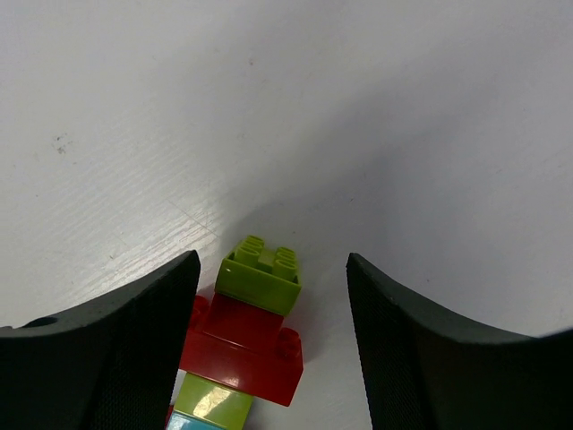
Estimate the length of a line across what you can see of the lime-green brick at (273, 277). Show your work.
True size ≈ 3.1 cm
Edges: (224, 260), (300, 287)
Size in the image = √((300 − 224)² + (287 − 260)²) = 81 px
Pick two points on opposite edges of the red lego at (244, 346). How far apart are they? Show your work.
True size ≈ 3.6 cm
Edges: (230, 386), (258, 308)
Size in the image = √((258 − 230)² + (386 − 308)²) = 83 px
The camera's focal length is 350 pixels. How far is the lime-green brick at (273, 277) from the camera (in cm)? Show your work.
Depth = focal length × true size / size in the image = 350 × 3.1 / 81 = 13.4 cm
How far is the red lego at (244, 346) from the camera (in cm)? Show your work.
Depth = focal length × true size / size in the image = 350 × 3.6 / 83 = 15.2 cm
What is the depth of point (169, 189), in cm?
17.4
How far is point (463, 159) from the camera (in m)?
0.171
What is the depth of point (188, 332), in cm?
14.8
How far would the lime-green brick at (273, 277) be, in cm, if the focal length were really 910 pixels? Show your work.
Depth = focal length × true size / size in the image = 910 × 3.1 / 81 = 34.8 cm
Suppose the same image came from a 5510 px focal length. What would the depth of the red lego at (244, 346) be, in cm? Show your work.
Depth = focal length × true size / size in the image = 5510 × 3.6 / 83 = 239.0 cm
